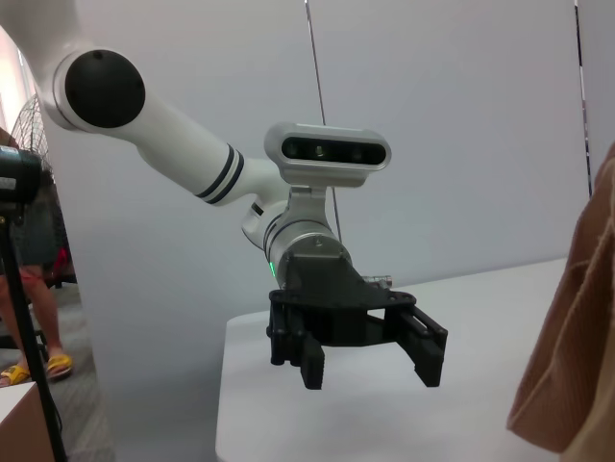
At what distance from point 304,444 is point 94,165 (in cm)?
53.5

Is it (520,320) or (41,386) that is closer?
(520,320)

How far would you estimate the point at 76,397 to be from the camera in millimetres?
2872

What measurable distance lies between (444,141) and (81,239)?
55.3 cm

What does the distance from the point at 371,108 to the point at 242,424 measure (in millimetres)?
522

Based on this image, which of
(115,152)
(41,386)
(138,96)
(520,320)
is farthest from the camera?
(41,386)

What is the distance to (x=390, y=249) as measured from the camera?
0.897 meters

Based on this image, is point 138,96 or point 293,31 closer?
point 138,96

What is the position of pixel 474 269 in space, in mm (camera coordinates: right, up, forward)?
(251, -57, 915)

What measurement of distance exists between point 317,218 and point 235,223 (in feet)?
1.187

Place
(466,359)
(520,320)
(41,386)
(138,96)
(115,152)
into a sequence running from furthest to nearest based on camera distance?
(41,386), (115,152), (520,320), (466,359), (138,96)

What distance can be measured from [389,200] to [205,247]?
0.287 metres

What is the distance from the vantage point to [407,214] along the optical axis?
89.4cm

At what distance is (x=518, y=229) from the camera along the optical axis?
3.019 feet

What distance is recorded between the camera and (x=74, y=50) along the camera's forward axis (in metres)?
0.452

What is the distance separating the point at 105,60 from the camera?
447 mm

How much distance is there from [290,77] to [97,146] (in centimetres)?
28.9

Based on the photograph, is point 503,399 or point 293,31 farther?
point 293,31

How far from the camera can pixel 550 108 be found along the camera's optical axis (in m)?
0.906

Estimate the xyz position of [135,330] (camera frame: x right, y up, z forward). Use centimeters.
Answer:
(-26.2, -14.4, 86.1)

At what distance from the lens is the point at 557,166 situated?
3.013ft

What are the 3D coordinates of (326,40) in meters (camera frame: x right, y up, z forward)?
(0.018, 0.277, 0.845)

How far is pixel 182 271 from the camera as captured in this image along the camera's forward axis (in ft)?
2.813
